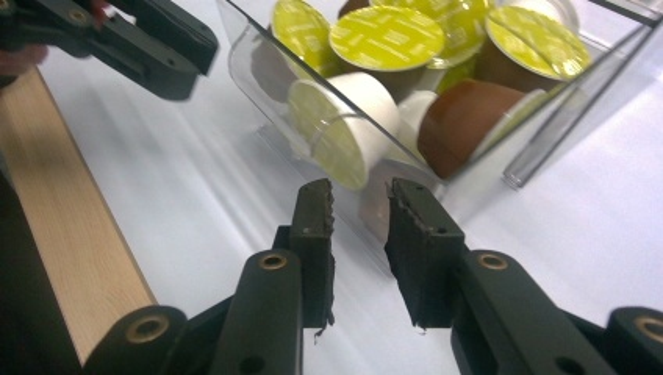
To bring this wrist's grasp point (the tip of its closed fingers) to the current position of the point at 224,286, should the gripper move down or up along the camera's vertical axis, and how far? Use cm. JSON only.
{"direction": "down", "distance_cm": 4.6}

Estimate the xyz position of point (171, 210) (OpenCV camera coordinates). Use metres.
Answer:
(-0.096, 0.014, 0.203)

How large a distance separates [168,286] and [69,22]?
12.6cm

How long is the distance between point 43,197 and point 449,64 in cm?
27.0

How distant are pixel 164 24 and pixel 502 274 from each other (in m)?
0.172

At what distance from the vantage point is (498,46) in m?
0.155

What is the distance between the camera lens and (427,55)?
150mm

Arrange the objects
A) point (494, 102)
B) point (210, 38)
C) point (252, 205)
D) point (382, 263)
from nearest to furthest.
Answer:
1. point (494, 102)
2. point (210, 38)
3. point (382, 263)
4. point (252, 205)

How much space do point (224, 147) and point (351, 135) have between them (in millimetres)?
152

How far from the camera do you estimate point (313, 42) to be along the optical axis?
169 millimetres

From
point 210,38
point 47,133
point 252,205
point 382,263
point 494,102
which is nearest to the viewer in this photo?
point 494,102

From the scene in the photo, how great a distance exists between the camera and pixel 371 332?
16.5cm

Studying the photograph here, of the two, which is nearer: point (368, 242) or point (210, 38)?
point (210, 38)

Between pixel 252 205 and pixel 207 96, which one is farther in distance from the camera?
pixel 207 96

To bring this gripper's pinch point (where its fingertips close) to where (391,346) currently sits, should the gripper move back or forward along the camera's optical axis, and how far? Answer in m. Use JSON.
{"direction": "forward", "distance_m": 0.049}

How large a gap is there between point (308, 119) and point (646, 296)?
20.0 cm

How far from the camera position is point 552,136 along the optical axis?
17.8 cm

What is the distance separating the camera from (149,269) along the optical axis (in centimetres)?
18.3

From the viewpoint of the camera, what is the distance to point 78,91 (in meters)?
0.263

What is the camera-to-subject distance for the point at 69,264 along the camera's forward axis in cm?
19.7

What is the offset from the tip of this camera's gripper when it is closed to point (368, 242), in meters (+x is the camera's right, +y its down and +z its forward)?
(0.012, 0.024, 0.076)

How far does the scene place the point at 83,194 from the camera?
22.1cm

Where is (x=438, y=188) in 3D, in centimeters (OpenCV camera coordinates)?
(2.7, 0.0, 8.5)

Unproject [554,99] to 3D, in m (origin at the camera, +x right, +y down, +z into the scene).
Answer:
(0.075, -0.030, 0.114)

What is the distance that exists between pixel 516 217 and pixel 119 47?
223mm

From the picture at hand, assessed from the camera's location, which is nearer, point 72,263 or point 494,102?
point 494,102

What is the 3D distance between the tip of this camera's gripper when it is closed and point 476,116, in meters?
0.054
